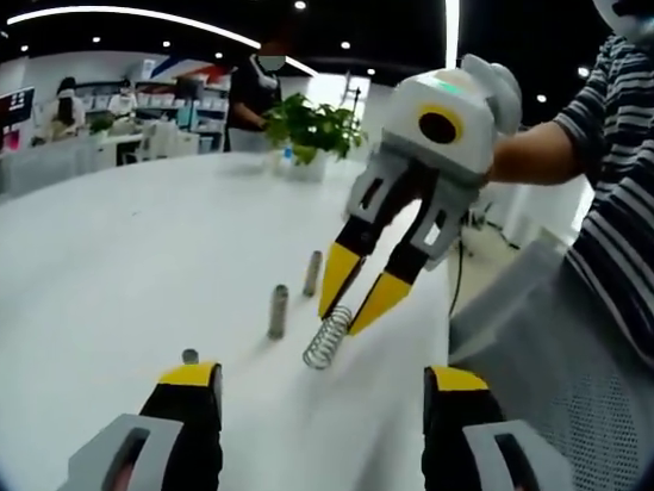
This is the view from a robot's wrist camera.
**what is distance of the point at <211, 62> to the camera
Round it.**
Depth: 388 centimetres.

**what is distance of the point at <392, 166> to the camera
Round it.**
Depth: 17 centimetres.

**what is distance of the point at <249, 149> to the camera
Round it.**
Depth: 141 centimetres.

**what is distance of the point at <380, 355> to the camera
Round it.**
Depth: 24 centimetres.

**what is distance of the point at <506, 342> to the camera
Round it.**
Depth: 22 centimetres.

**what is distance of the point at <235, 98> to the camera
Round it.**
Depth: 121 centimetres.

